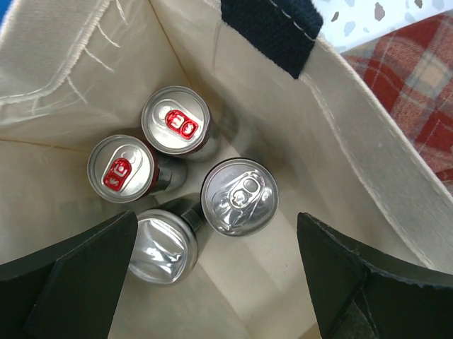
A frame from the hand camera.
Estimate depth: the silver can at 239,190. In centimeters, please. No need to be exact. 19 cm
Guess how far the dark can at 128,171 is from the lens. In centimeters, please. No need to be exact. 21 cm
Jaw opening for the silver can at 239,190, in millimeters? 53 mm
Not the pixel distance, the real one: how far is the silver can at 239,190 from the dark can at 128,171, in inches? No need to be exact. 3 in
